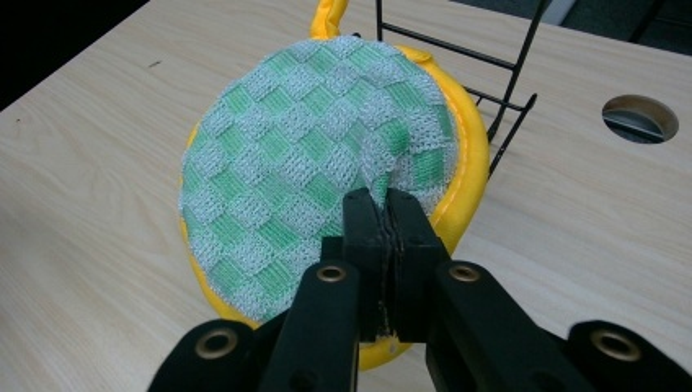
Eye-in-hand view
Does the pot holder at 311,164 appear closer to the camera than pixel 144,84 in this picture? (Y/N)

Y

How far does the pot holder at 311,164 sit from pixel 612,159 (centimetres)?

25.1 centimetres

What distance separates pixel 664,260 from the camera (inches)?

8.6 inches

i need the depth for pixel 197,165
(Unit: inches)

5.4 inches

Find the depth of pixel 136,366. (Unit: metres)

0.231 metres

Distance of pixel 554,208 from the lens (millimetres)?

244 millimetres

